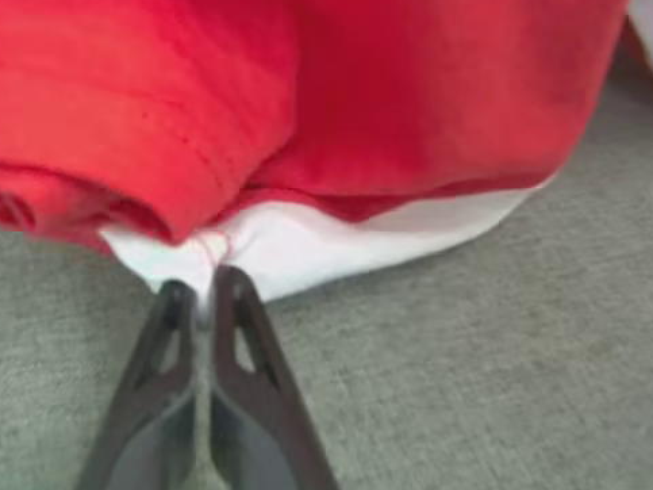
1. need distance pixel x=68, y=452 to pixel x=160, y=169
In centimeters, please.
Around 5.0 cm, point to point.
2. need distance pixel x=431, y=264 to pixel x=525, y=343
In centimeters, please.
Around 2.4 cm, point to point.
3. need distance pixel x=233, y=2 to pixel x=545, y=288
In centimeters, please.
Around 9.8 cm, point to point.
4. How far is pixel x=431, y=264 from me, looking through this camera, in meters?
0.152 m, roughly.
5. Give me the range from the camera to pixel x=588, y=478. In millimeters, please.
135 mm or so.
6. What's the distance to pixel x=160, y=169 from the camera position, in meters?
Roughly 0.091 m from the viewpoint.
